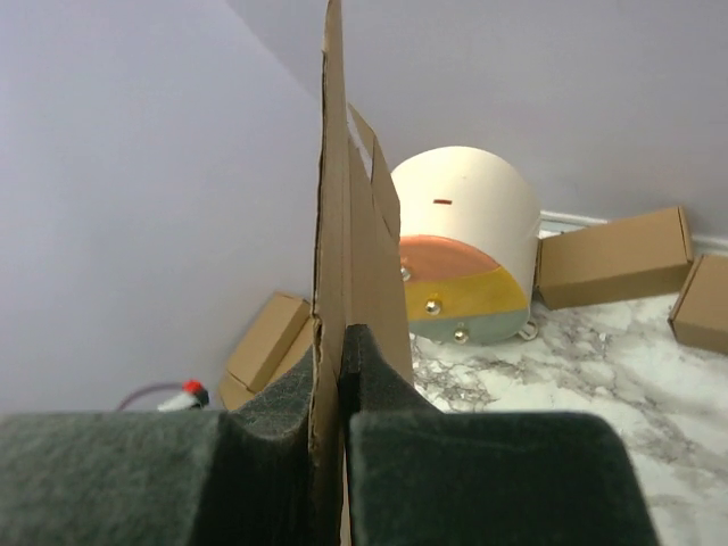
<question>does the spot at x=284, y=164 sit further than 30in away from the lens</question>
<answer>Yes.</answer>
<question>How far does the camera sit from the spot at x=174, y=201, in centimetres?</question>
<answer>85.5</answer>
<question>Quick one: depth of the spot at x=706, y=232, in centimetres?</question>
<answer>55.8</answer>
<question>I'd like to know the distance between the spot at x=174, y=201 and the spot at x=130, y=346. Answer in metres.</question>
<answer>0.296</answer>
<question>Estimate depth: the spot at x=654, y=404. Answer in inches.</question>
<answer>19.3</answer>
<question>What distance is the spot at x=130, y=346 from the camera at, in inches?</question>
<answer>34.3</answer>
